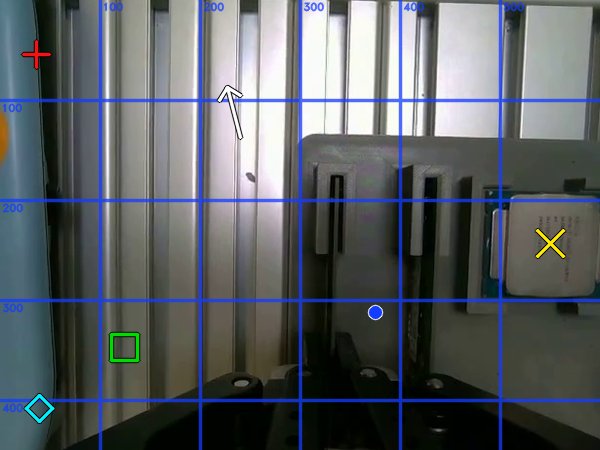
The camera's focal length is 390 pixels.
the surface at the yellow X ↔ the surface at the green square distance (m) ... 0.19
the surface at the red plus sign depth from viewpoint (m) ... 0.14
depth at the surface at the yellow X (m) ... 0.16
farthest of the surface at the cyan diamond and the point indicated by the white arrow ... point indicated by the white arrow
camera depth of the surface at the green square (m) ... 0.18
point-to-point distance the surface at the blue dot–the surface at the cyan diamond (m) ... 0.14
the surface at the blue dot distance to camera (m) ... 0.17
